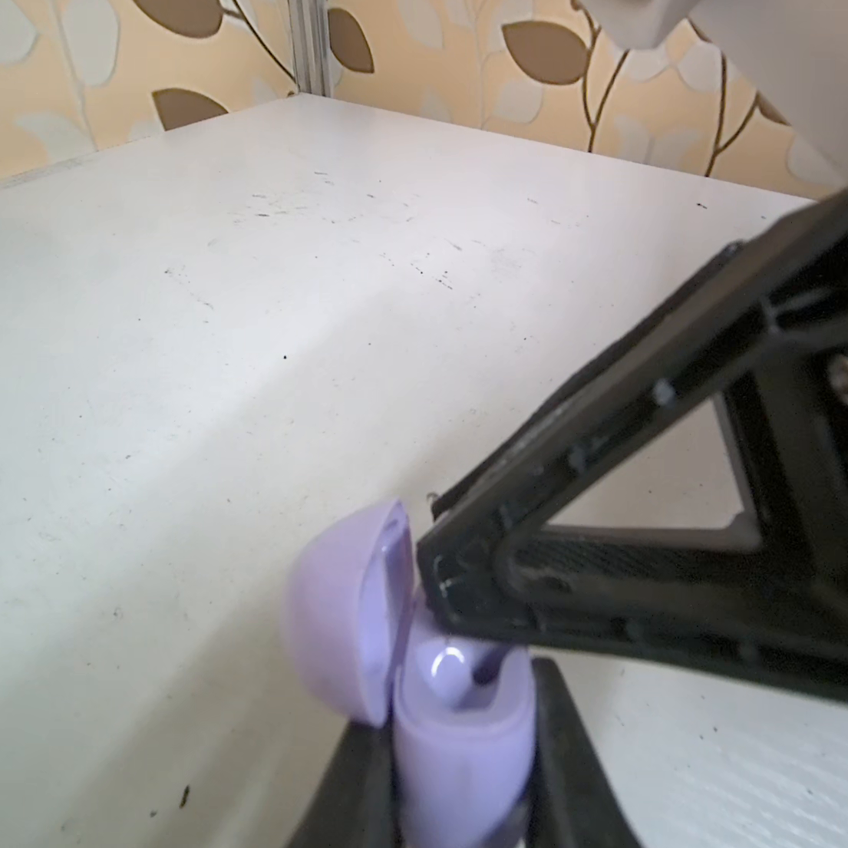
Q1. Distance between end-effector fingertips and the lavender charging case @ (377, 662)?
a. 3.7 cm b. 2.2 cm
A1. b

